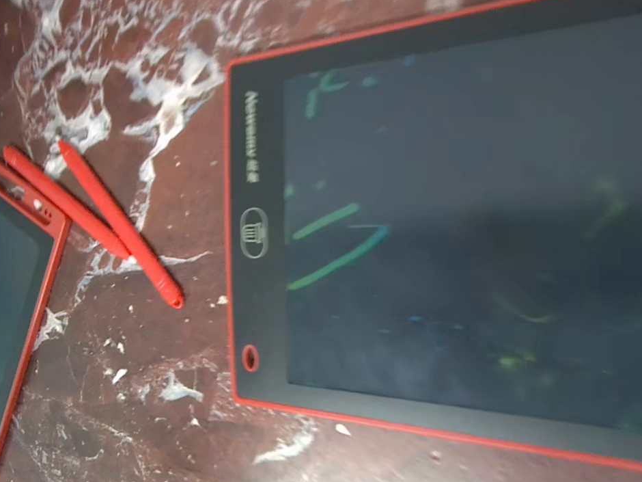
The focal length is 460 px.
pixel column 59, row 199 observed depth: 240 millimetres.
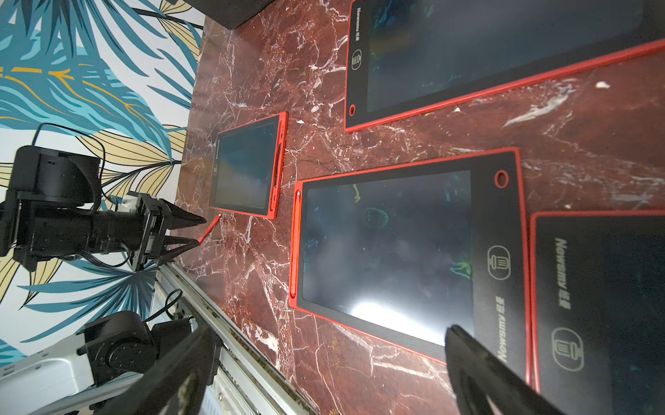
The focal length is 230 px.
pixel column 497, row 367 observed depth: 70 millimetres.
